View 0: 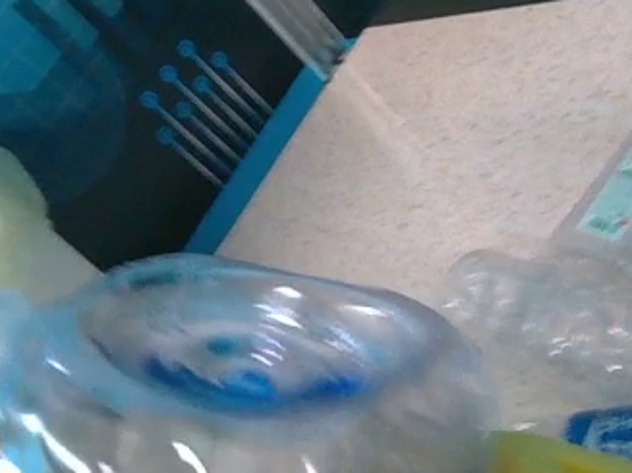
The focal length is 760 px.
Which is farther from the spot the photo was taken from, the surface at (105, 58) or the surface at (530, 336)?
the surface at (105, 58)
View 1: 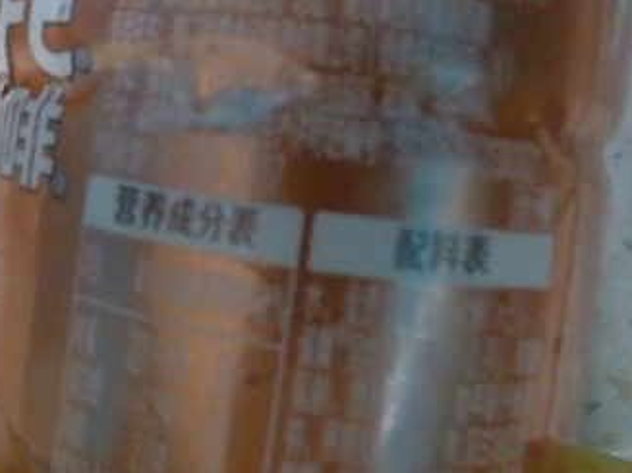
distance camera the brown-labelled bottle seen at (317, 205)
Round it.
approximately 5 centimetres
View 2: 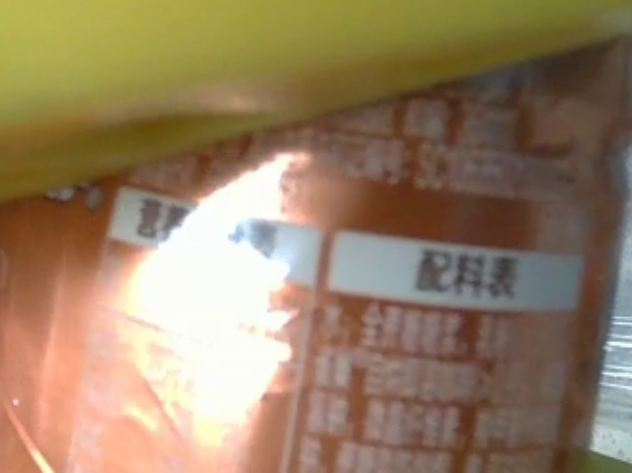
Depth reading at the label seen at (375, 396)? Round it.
approximately 5 centimetres
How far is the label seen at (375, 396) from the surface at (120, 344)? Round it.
approximately 2 centimetres
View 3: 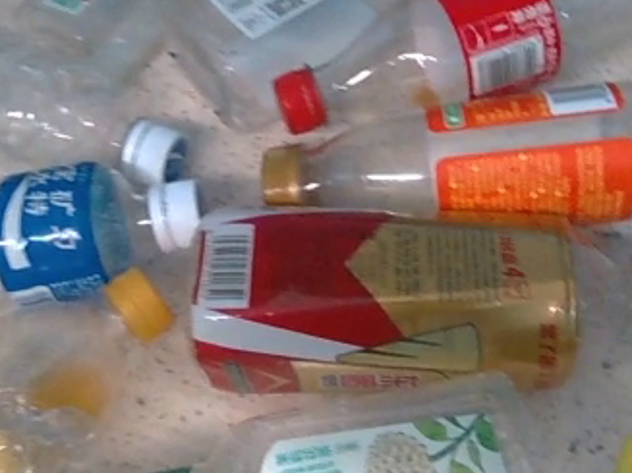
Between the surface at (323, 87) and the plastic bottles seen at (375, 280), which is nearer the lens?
the plastic bottles seen at (375, 280)
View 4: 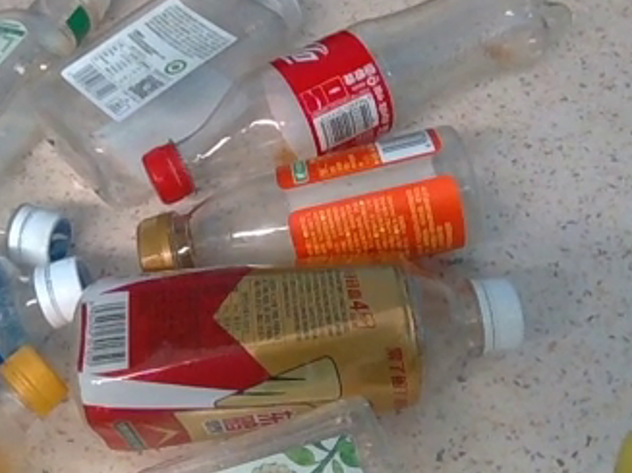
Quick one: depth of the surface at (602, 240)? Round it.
approximately 38 centimetres
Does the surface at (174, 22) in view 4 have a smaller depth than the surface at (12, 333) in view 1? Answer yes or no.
no
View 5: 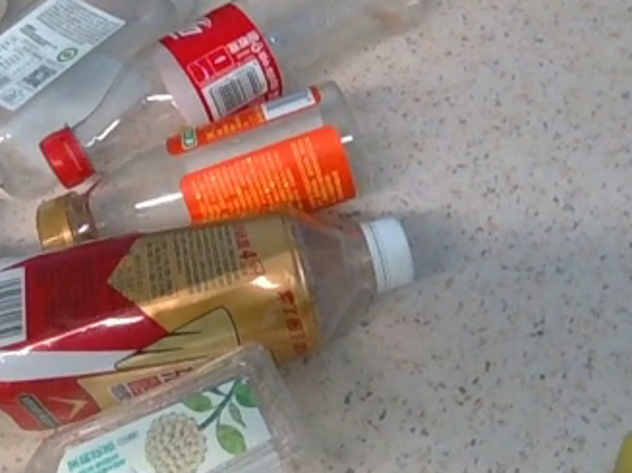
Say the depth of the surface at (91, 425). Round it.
approximately 28 centimetres
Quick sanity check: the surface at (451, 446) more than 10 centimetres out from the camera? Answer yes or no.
yes
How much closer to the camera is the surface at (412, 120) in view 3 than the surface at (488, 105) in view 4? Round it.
12 centimetres
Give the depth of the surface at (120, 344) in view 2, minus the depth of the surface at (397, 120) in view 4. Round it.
-35 centimetres
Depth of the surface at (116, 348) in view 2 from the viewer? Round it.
approximately 5 centimetres
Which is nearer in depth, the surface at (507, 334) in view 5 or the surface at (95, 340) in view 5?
the surface at (95, 340) in view 5
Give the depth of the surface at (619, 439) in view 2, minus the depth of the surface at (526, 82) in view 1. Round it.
30 centimetres
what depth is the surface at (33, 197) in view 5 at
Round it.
approximately 41 centimetres
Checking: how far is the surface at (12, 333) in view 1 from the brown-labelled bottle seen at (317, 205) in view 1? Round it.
approximately 3 centimetres
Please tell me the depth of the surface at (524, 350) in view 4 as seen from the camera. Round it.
approximately 36 centimetres
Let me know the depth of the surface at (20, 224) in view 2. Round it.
approximately 6 centimetres
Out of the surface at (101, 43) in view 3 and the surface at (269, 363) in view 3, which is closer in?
the surface at (269, 363) in view 3
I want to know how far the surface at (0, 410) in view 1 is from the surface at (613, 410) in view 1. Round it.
approximately 8 centimetres
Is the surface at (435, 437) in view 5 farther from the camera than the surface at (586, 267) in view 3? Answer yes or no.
yes
